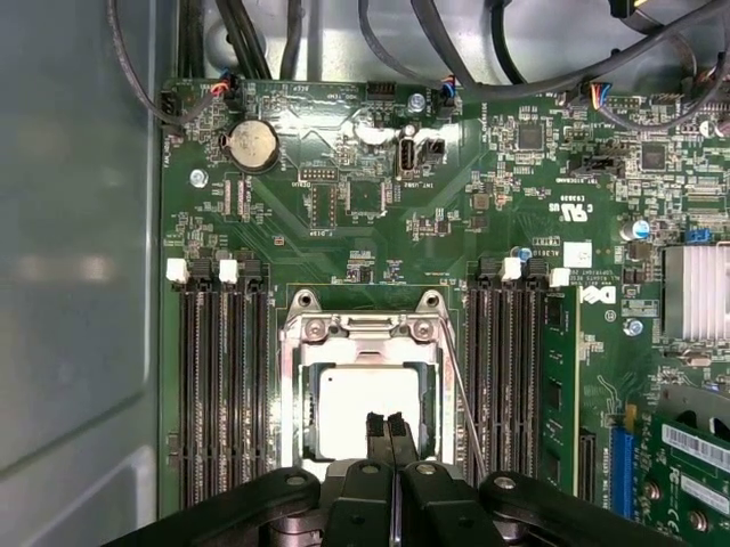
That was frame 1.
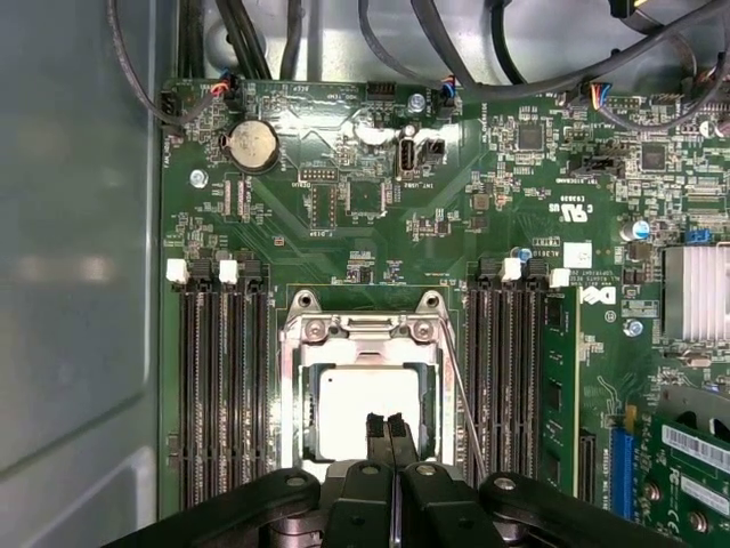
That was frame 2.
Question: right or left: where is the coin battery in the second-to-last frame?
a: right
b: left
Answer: b: left

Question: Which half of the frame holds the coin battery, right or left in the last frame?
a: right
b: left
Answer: b: left

